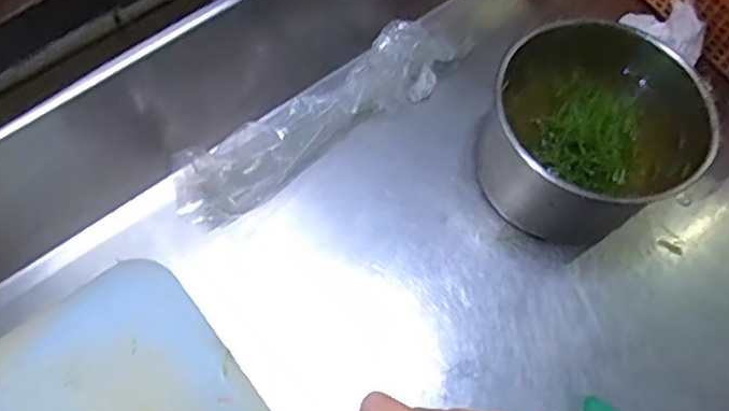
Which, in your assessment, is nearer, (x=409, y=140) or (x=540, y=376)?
(x=540, y=376)

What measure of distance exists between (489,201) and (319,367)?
0.197 meters

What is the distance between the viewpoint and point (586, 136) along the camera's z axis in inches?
21.22

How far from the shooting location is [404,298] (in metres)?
0.563

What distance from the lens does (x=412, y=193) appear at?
1.909 ft

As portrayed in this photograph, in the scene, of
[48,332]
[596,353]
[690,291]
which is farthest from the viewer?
[690,291]

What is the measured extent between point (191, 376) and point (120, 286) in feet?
0.287

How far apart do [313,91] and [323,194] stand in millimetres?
89

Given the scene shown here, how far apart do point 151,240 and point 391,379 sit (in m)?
0.225

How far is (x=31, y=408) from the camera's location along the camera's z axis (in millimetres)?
457

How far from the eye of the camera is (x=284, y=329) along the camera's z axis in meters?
0.576

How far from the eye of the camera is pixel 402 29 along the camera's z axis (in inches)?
23.25

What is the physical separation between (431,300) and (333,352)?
0.092m

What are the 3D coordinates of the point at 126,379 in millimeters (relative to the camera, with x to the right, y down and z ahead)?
(-167, 122, 469)

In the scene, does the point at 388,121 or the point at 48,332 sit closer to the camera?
the point at 48,332

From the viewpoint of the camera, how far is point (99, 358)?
47.4cm

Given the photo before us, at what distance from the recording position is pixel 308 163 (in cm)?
58.5

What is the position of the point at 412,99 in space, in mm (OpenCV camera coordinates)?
(42, -95, 619)

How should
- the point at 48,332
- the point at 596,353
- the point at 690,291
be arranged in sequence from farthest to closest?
the point at 690,291
the point at 596,353
the point at 48,332

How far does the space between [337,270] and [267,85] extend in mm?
173

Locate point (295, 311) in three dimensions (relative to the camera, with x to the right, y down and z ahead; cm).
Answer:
(-5.9, 8.9, 57.7)

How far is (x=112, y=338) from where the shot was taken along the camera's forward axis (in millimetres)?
480
